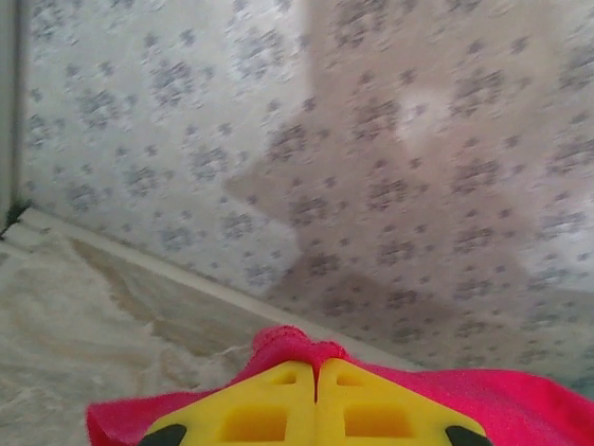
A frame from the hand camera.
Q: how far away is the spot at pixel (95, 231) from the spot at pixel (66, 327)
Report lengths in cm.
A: 13.4 centimeters
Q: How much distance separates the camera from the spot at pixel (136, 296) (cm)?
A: 47.8 centimeters
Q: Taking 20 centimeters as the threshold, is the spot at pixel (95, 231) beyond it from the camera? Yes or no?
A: yes
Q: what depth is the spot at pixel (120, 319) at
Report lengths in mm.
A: 453 millimeters
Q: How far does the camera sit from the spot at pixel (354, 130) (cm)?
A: 38.3 centimeters
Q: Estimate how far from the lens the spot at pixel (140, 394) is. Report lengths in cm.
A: 41.5 centimeters
